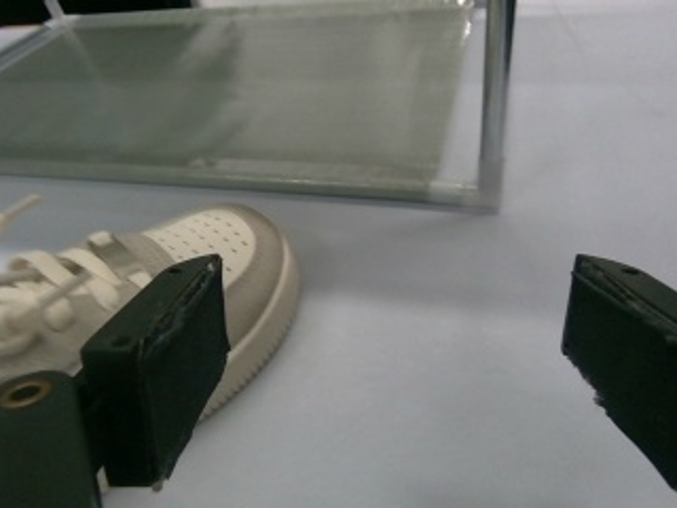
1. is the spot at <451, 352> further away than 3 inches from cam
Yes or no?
yes
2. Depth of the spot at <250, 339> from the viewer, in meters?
It's roughly 0.168 meters from the lens.
